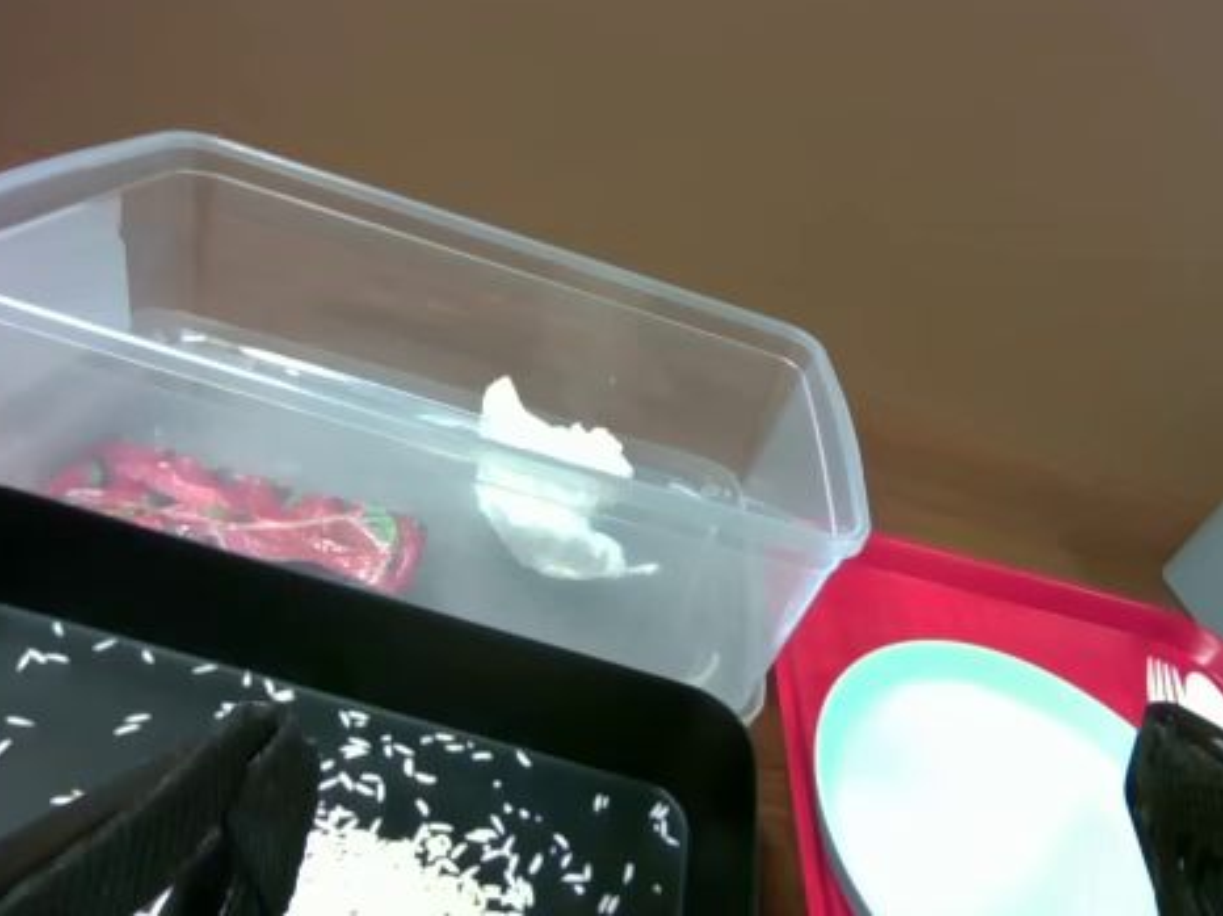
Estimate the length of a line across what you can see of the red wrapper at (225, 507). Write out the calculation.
Real size ≈ 12.4 cm
Endpoints: (75, 467), (415, 559)
Size in pixels = √((415 - 75)² + (559 - 467)²) = 352 px
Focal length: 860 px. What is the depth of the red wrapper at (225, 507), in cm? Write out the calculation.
Depth = focal length × real size / size in pixels = 860 × 12.4 / 352 = 30.3 cm
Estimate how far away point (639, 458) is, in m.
0.455
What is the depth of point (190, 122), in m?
0.543
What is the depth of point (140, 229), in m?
0.364
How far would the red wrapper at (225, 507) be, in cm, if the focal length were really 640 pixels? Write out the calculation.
Depth = focal length × real size / size in pixels = 640 × 12.4 / 352 = 22.5 cm
